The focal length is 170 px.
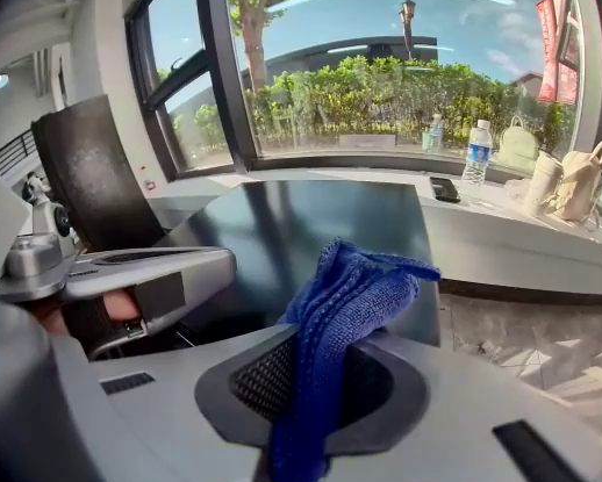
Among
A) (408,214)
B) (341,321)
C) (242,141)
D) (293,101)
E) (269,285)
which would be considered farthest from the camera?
(242,141)

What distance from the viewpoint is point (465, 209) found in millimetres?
355

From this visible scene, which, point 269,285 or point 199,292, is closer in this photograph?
point 199,292

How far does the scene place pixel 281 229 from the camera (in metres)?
0.249

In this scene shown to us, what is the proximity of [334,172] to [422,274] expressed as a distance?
2.194 feet

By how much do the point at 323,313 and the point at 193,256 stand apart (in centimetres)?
8.6

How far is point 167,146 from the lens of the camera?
120.6 cm

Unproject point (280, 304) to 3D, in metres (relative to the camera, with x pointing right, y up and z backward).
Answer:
(-0.019, -0.057, -0.153)

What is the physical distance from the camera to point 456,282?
508 millimetres

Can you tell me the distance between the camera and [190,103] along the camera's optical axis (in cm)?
90.2

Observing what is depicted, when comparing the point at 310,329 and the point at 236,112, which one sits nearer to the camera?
the point at 310,329

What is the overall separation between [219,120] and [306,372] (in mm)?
1255

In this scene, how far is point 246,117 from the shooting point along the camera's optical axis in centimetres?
81.3

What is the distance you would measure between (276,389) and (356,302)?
0.061 m

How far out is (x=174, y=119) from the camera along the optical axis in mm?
1031

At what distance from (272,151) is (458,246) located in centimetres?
95.9

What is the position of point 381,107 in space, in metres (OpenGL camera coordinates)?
(0.324, 0.557, -0.579)

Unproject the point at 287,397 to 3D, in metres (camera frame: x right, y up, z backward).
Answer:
(-0.009, -0.090, -0.082)

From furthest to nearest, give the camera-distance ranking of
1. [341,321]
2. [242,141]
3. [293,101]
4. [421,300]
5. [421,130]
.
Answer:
[242,141] → [293,101] → [421,130] → [421,300] → [341,321]

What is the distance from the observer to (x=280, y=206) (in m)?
0.305

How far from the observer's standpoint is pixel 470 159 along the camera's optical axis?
32.7 centimetres

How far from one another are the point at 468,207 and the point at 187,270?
59.8cm

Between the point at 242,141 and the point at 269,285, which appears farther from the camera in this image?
the point at 242,141
